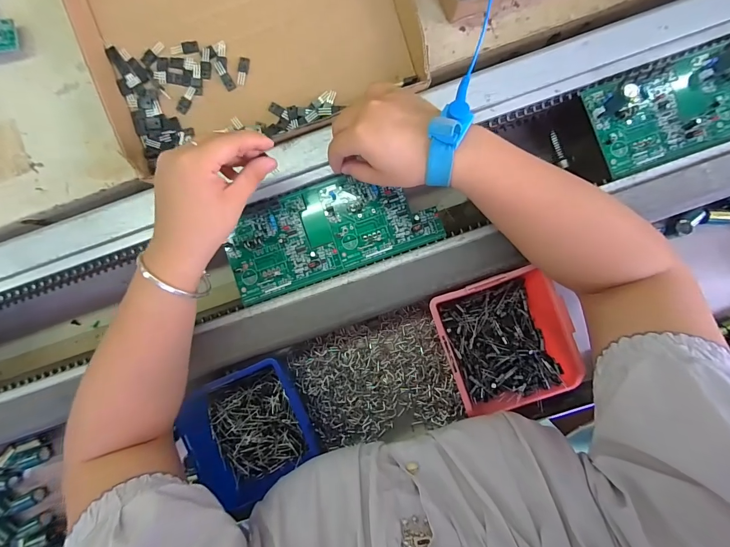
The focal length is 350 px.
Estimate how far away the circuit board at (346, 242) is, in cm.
36.5
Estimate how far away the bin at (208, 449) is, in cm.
36.8
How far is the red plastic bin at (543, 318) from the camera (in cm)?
35.6
